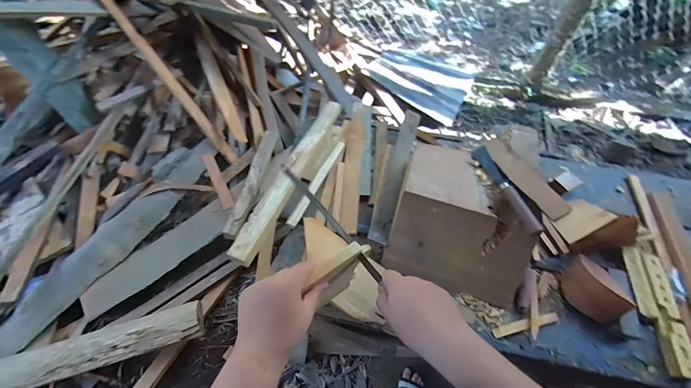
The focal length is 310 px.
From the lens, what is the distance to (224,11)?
4.715ft

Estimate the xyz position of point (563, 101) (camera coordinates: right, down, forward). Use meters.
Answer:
(1.452, -0.614, 2.081)

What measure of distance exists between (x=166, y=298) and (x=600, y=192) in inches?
62.29

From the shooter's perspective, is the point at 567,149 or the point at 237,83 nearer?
the point at 237,83

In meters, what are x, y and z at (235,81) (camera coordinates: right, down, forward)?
(-0.581, -0.595, 1.648)

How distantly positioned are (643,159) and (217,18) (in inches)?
93.01

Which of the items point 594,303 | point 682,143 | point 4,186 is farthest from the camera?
point 682,143

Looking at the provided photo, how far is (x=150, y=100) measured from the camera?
1.433m

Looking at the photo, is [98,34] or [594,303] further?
[98,34]

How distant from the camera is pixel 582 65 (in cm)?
209.7

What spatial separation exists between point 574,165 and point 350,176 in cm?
74.6

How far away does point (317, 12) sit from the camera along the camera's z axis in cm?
193.1

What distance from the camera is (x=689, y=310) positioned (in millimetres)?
740

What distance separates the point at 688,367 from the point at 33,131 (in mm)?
2346

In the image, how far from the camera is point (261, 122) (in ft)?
5.325

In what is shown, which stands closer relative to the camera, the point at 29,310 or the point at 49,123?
the point at 29,310

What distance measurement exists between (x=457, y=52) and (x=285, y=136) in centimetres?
165.2

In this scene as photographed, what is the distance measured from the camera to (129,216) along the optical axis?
1.248m

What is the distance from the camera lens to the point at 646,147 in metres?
1.750

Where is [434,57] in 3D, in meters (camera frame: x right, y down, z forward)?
(0.670, -1.033, 2.358)

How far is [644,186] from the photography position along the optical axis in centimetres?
97.8

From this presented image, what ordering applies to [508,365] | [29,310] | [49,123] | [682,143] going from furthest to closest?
[682,143] > [49,123] > [29,310] > [508,365]

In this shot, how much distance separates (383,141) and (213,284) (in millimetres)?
874
